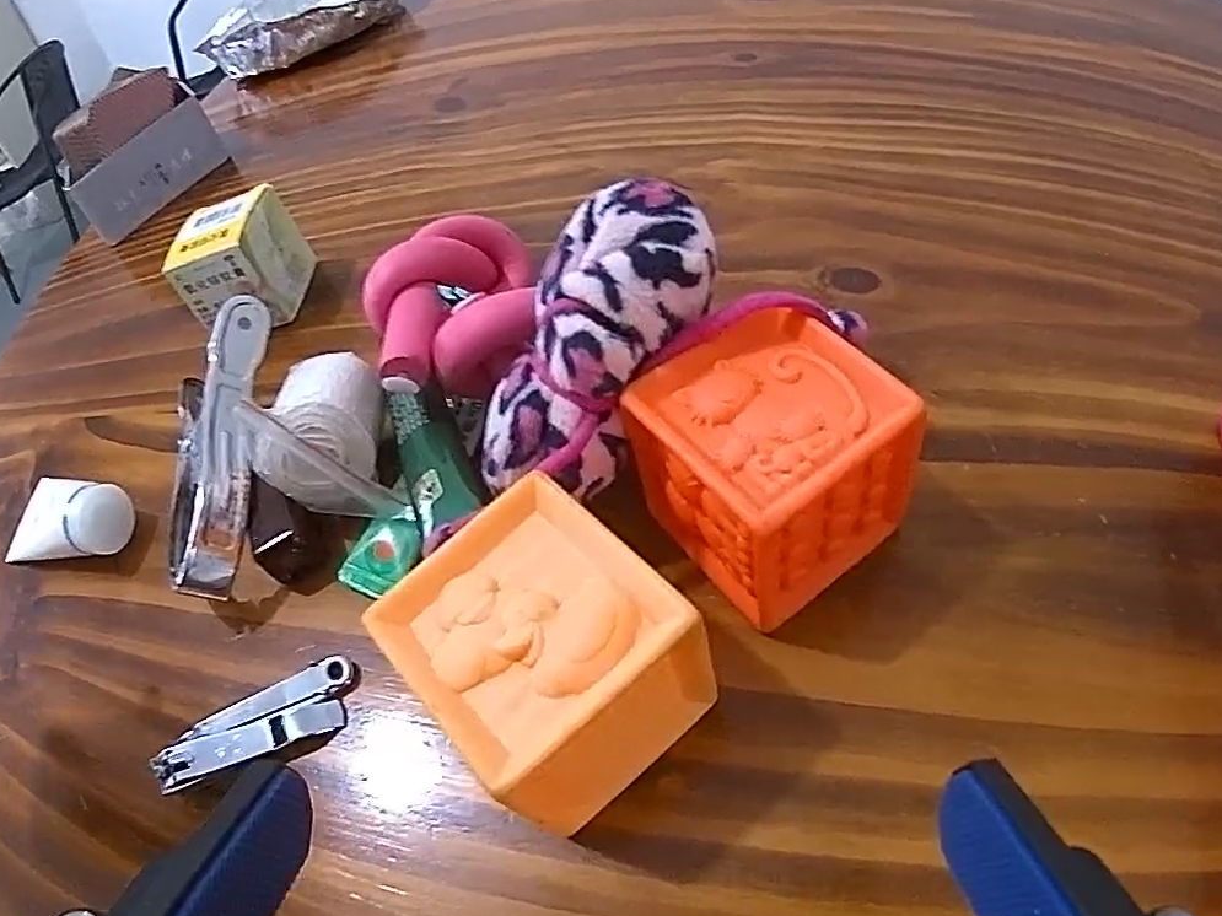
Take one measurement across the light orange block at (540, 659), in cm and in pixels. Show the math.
True size ≈ 5.1 cm
Edge pixels: (451, 737), (649, 567)
Apparent size = √((649 − 451)² + (737 − 567)²) = 261 px
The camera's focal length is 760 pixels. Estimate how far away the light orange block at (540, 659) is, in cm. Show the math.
Distance = focal length × true size / apparent size = 760 × 5.1 / 261 = 14.9 cm
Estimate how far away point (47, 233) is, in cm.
210.2
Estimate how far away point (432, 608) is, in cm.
15.8
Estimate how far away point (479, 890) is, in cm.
17.5
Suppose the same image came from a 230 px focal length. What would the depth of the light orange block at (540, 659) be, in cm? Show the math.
Distance = focal length × true size / apparent size = 230 × 5.1 / 261 = 4.5 cm
